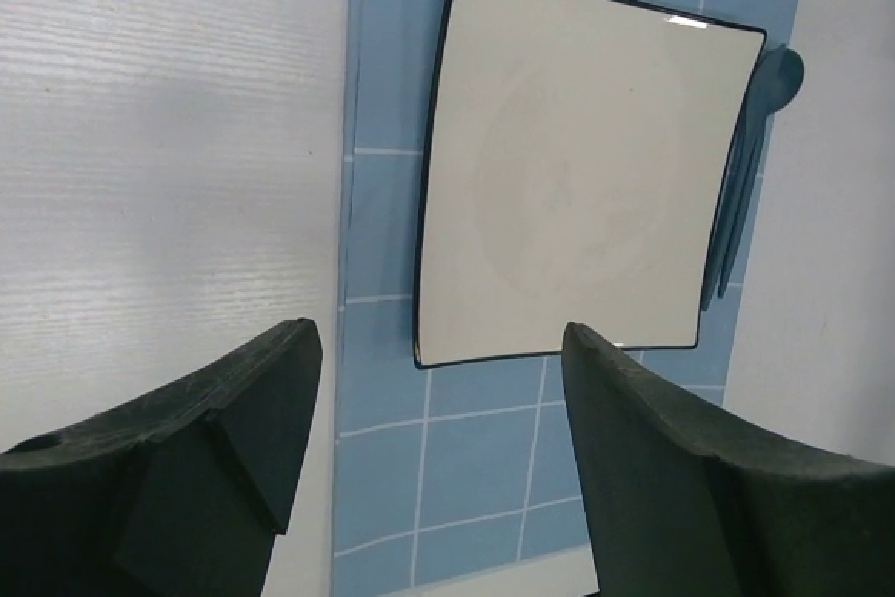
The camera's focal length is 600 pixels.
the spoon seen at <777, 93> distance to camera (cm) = 40.5
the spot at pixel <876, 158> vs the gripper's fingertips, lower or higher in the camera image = higher
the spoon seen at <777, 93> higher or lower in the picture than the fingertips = higher
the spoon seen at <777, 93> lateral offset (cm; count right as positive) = 21.8
